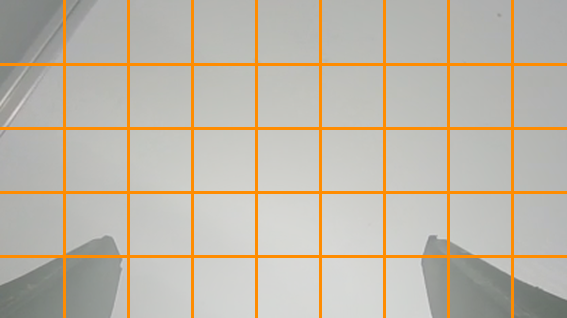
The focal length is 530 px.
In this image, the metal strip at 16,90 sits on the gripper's left.
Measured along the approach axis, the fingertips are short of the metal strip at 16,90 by 19.6 cm.
